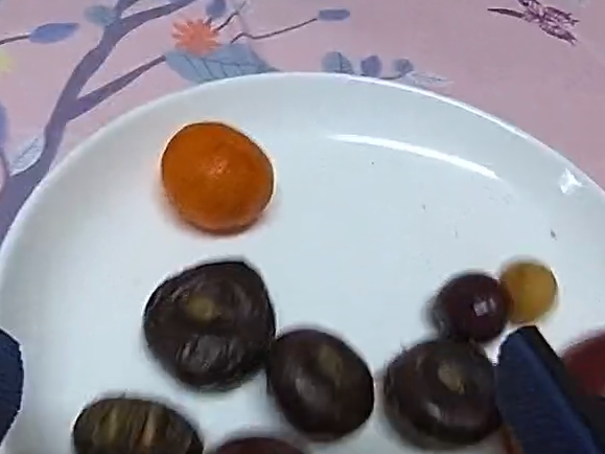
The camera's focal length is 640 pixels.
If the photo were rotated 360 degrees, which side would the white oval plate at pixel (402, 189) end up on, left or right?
Right
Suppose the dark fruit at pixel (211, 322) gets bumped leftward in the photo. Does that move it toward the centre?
No
